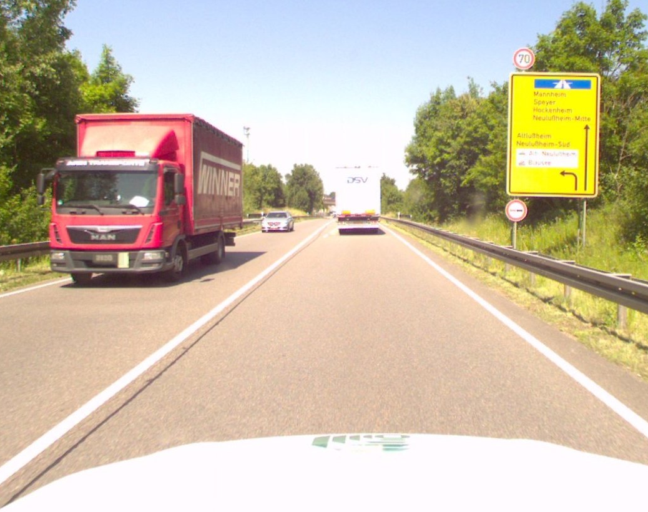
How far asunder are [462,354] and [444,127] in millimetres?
39832

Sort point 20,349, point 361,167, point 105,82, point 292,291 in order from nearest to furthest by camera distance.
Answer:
point 20,349, point 292,291, point 105,82, point 361,167

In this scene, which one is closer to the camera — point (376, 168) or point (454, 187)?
point (376, 168)

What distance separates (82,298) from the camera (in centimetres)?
1076

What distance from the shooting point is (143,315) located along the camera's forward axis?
9.03 metres

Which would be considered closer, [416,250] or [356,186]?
[416,250]

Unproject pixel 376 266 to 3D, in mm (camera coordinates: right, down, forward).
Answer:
(1405, 250, 15952)

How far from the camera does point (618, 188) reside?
66.5ft

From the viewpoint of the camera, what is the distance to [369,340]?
7021 mm

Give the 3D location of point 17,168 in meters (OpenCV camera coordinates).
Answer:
(-11.39, -3.26, 22.97)

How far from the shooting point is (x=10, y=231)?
757 inches

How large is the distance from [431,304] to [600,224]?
1098 centimetres

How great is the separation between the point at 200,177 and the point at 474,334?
9.00 meters

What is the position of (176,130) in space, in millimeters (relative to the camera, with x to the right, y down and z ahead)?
(-3465, -2977, 14375)

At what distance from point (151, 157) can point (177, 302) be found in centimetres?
549

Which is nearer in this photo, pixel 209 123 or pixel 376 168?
pixel 209 123

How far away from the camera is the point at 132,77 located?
30.3 m

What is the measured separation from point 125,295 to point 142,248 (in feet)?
6.20

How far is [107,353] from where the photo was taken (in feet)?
21.9

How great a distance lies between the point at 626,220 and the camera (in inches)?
649

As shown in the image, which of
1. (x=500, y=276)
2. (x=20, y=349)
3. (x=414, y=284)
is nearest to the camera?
(x=20, y=349)

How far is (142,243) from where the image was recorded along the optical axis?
1281 centimetres

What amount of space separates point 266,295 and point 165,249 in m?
3.18
